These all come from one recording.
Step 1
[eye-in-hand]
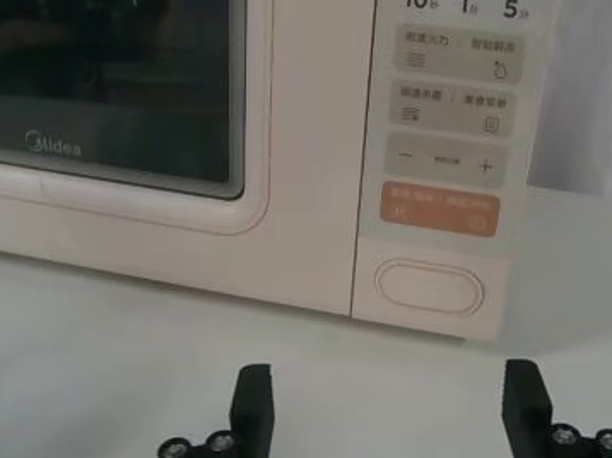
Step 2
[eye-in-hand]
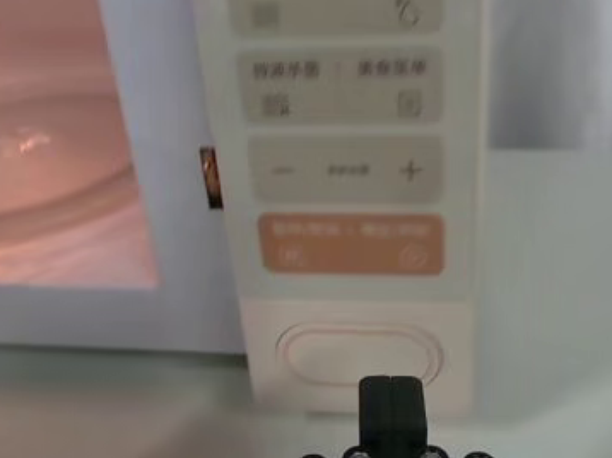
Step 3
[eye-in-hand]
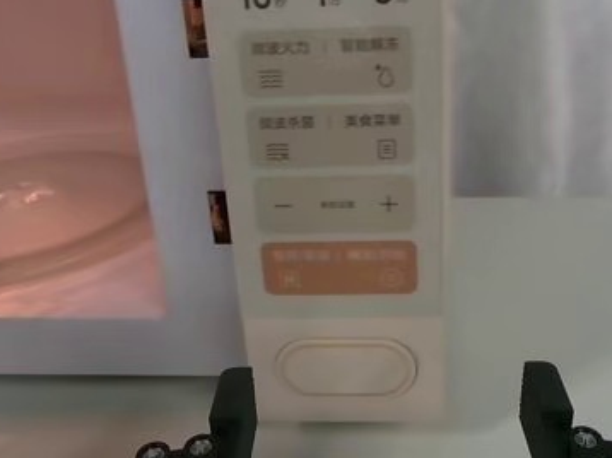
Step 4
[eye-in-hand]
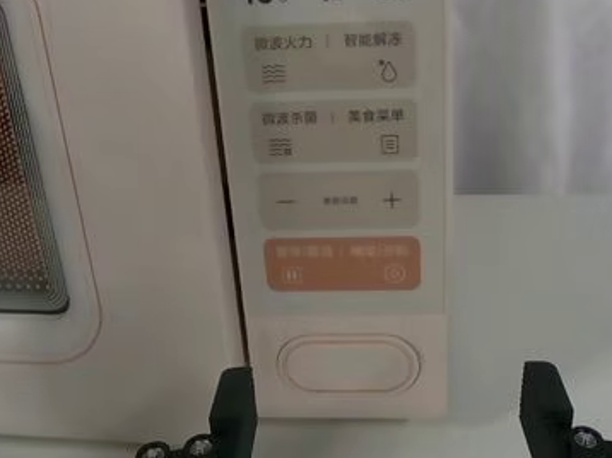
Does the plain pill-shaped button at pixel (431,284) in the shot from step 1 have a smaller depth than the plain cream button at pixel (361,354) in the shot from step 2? no
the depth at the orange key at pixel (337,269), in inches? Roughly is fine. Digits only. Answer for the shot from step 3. 10
